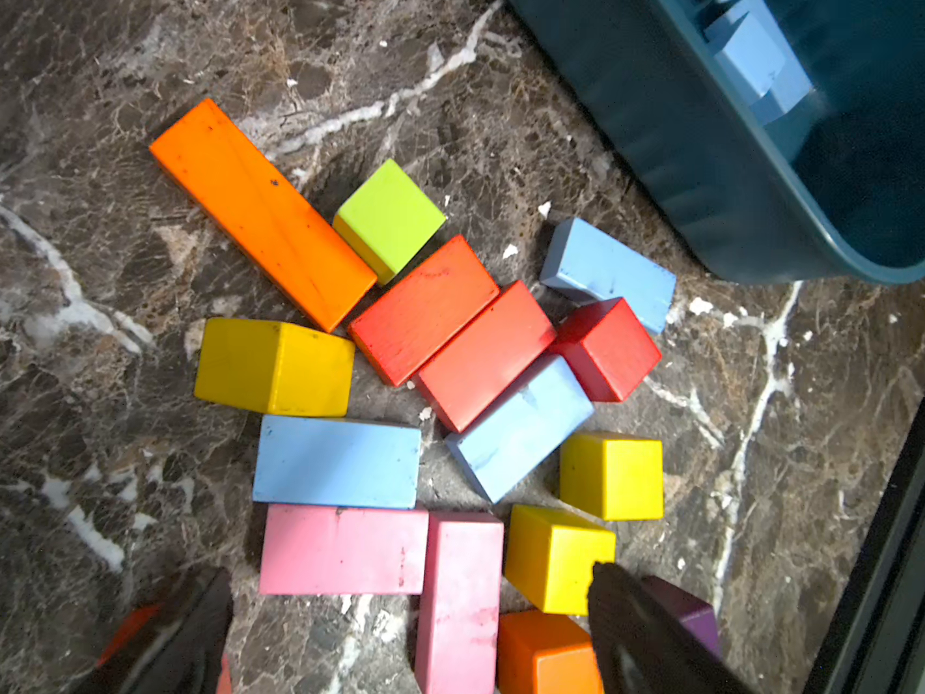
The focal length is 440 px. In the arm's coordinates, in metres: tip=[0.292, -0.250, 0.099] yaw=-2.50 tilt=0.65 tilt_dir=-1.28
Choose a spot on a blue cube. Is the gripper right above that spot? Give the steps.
Blue cube: at (593, 269)
Going straight down, the gripper lands at: (355, 508)
Error right in the picture ≈ 0.105 m
Error up in the picture ≈ 0.091 m
Picture right, in the arm's axes = (cos(yaw), sin(yaw)) = (cos(-2.50), sin(-2.50)) = (-0.801, -0.598)
Picture up, in the arm's axes = (-sin(yaw), cos(yaw)) = (0.598, -0.801)
Move = error right · picture right + error up · picture up = 0.105 · (-0.801, -0.598) + 0.091 · (0.598, -0.801) = (-0.030, -0.136) m
Target = tip + move = (0.292, -0.250) + (-0.030, -0.136) = (0.262, -0.386) m
Distance to move = √((-0.030)² + (-0.136)²) = 0.139 m
Lined up (within 0.02 m)? 0.139 ≥ 0.02, so no
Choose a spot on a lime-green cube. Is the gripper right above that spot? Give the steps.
Lime-green cube: at (389, 217)
Going straight down, the gripper lands at: (355, 508)
Error right in the picture ≈ 0.008 m
Error up in the picture ≈ 0.098 m
Picture right, in the arm's axes = (cos(yaw), sin(yaw)) = (cos(-2.50), sin(-2.50)) = (-0.801, -0.598)
Picture up, in the arm's axes = (-sin(yaw), cos(yaw)) = (0.598, -0.801)
Move = error right · picture right + error up · picture up = 0.008 · (-0.801, -0.598) + 0.098 · (0.598, -0.801) = (0.052, -0.083) m
Target = tip + move = (0.292, -0.250) + (0.052, -0.083) = (0.344, -0.333) m
Distance to move = √(0.052² + (-0.083)²) = 0.098 m
Lined up (within 0.02 m)? 0.098 ≥ 0.02, so no
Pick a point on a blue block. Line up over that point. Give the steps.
Blue block: at (324, 461)
Going straight down, the gripper lands at: (355, 508)
Error right in the picture ≈ -0.012 m
Error up in the picture ≈ 0.016 m
Picture right, in the arm's axes = (cos(yaw), sin(yaw)) = (cos(-2.50), sin(-2.50)) = (-0.801, -0.598)
Picture up, in the arm's axes = (-sin(yaw), cos(yaw)) = (0.598, -0.801)
Move = error right · picture right + error up · picture up = -0.012 · (-0.801, -0.598) + 0.016 · (0.598, -0.801) = (0.019, -0.006) m
Target = tip + move = (0.292, -0.250) + (0.019, -0.006) = (0.311, -0.256) m
Distance to move = √(0.019² + (-0.006)²) = 0.01992 m
Lined up before the move (within 0.02 m)? 0.01992 < 0.02, so yes
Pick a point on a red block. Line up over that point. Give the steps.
Red block: at (467, 374)
Going straight down, the gripper lands at: (355, 508)
Error right in the picture ≈ 0.045 m
Error up in the picture ≈ 0.046 m
Picture right, in the arm's axes = (cos(yaw), sin(yaw)) = (cos(-2.50), sin(-2.50)) = (-0.801, -0.598)
Picture up, in the arm's axes = (-sin(yaw), cos(yaw)) = (0.598, -0.801)
Move = error right · picture right + error up · picture up = 0.045 · (-0.801, -0.598) + 0.046 · (0.598, -0.801) = (-0.009, -0.064) m
Target = tip + move = (0.292, -0.250) + (-0.009, -0.064) = (0.283, -0.314) m
Distance to move = √((-0.009)² + (-0.064)²) = 0.065 m
Lined up before the move (within 0.02 m)? 0.065 ≥ 0.02, so no
